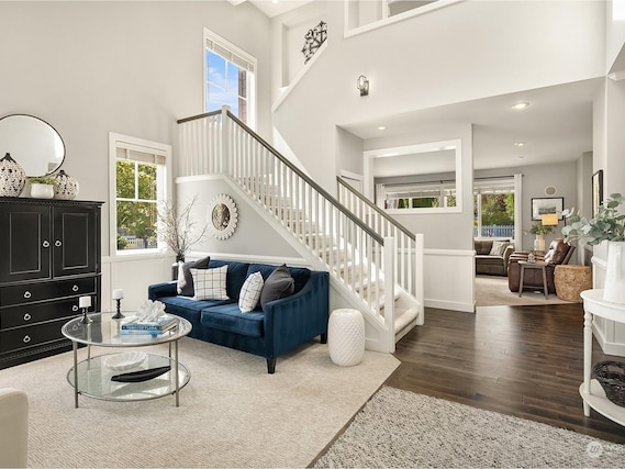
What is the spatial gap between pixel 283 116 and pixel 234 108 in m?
1.22

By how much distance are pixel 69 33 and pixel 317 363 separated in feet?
15.1

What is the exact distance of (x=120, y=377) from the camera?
103 inches

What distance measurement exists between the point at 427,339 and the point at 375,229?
1817 millimetres

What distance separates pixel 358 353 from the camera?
3191mm

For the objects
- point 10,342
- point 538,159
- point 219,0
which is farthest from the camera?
point 538,159

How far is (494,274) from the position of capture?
8.52 m

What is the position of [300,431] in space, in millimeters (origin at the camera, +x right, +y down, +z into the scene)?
(-75, 1223, 2187)

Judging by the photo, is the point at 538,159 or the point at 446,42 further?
the point at 538,159

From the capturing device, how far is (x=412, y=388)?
2.75 metres

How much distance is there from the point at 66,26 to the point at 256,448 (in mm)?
4830

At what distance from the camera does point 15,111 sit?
366 cm

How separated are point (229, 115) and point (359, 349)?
11.4 ft

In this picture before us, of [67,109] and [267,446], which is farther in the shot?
[67,109]

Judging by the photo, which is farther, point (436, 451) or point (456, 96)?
point (456, 96)

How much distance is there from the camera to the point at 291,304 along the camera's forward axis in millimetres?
3221

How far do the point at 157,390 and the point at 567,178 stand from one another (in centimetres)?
983

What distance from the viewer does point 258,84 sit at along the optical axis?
23.3ft

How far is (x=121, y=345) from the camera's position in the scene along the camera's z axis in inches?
93.5

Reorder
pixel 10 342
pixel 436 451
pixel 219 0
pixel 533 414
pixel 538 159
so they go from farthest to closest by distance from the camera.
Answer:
pixel 538 159
pixel 219 0
pixel 10 342
pixel 533 414
pixel 436 451

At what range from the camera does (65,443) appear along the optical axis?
2087 millimetres

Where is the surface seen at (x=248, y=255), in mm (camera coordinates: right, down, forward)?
(-797, 261, 4412)

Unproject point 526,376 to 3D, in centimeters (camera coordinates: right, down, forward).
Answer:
(181, 119, 294)
